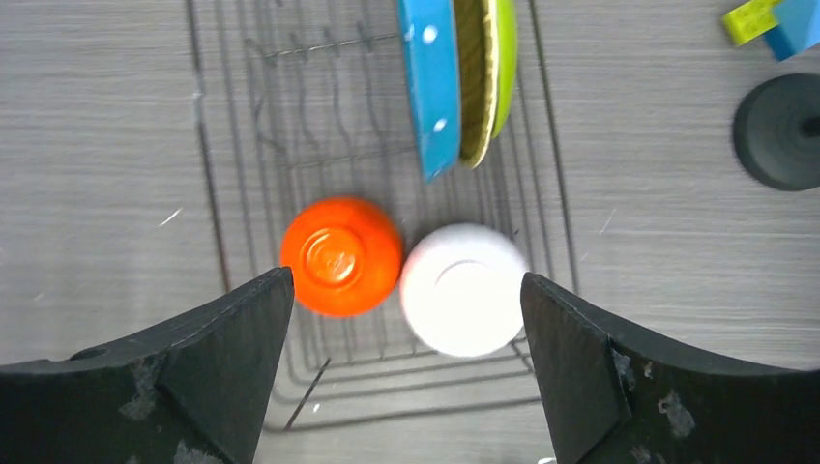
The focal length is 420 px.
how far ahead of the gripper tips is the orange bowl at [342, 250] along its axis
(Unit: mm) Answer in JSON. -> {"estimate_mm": 117}
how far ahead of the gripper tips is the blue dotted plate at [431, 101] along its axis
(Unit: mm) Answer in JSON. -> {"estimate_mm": 129}
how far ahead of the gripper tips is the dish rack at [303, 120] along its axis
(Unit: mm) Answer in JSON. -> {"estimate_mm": 269}
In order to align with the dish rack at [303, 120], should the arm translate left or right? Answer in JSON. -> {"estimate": "left"}
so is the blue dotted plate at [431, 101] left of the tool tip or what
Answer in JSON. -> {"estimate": false}
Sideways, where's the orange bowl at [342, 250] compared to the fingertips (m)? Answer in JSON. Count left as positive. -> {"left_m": 0.052}
